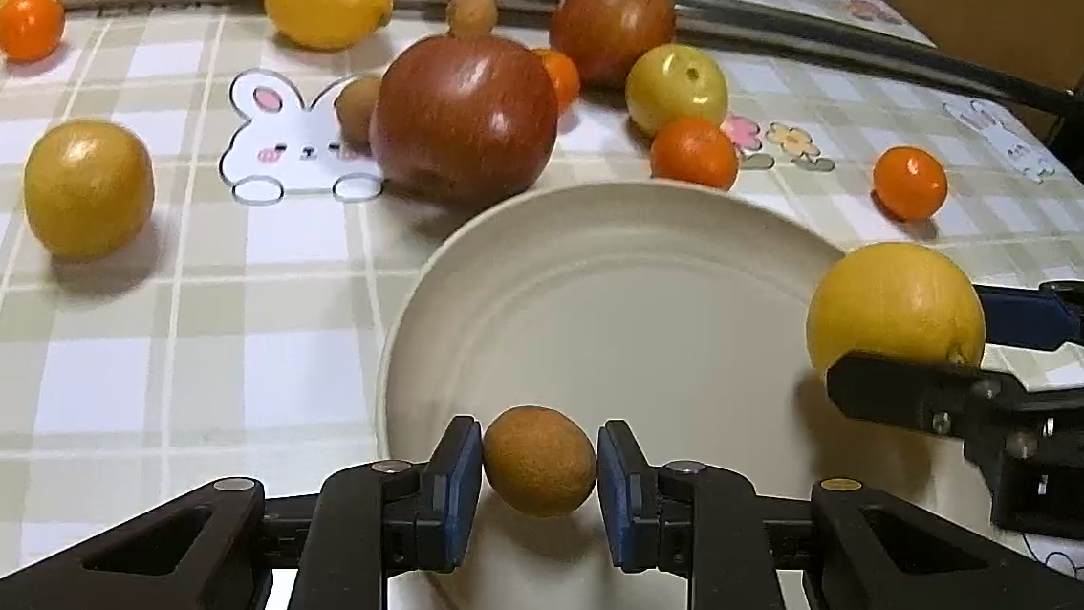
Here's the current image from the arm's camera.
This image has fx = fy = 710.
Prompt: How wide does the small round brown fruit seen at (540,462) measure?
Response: 25 millimeters or so.

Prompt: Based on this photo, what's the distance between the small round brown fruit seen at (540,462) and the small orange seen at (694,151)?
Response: roughly 173 millimeters

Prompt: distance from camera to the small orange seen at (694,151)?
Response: Estimated at 278 millimeters.

